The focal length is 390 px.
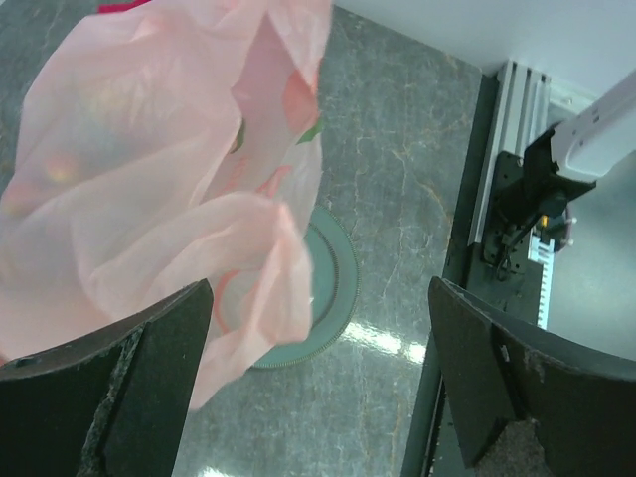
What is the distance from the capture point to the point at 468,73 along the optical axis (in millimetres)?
680

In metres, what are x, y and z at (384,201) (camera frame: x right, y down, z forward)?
(0.086, -0.055, 0.557)

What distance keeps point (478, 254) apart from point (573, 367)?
518 mm

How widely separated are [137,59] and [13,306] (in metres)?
0.259

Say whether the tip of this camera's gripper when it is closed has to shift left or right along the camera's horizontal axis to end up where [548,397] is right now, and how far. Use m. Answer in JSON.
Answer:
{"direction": "right", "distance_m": 0.043}

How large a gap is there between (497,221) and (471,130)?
166 mm

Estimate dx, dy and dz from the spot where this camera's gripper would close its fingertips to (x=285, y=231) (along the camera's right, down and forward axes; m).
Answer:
(-0.017, -0.023, 0.048)

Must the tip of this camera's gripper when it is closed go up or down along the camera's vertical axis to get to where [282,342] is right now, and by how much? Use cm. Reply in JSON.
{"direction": "down", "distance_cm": 3.5}

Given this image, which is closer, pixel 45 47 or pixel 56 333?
pixel 56 333

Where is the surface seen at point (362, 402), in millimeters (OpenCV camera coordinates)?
(46, 193, 460)

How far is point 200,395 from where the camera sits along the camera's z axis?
0.198 m

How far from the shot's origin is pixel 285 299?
199 millimetres

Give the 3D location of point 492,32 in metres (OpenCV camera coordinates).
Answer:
(0.293, -0.360, 0.668)

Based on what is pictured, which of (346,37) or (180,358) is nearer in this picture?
(180,358)

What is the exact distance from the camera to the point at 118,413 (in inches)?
3.23

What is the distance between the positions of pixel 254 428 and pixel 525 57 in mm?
746

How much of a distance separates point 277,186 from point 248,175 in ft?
0.170

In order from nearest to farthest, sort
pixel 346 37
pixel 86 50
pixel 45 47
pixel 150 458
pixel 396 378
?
pixel 150 458 → pixel 86 50 → pixel 396 378 → pixel 45 47 → pixel 346 37

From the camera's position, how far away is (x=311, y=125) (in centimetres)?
35.4

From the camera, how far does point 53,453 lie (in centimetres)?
6.5

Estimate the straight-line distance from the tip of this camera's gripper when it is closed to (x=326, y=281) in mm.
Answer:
339

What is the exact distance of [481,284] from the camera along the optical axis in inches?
21.36

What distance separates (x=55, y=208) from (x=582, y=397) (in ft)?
1.311

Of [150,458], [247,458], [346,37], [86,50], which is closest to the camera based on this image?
[150,458]

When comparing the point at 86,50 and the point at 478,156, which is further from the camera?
the point at 478,156

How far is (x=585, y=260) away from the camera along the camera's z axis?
1.958 feet

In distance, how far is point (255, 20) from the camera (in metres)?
0.320
